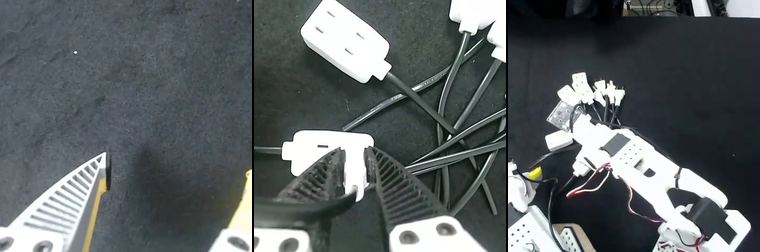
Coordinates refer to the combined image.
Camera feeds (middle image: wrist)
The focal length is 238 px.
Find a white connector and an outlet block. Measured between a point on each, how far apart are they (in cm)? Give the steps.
White connector: pixel (327, 147), depth ≈ 14.6 cm
Outlet block: pixel (346, 47), depth ≈ 14.5 cm
Offset across the image ≈ 6.2 cm
Depth offset = 14.6 − 14.5 = 0.1 cm
Total distance = √(offset across the image² + depth offset²) = √(6.2² + 0.1²) = 6.2 cm
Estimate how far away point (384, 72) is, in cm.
15.2
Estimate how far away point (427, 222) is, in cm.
7.9
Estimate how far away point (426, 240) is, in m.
0.073
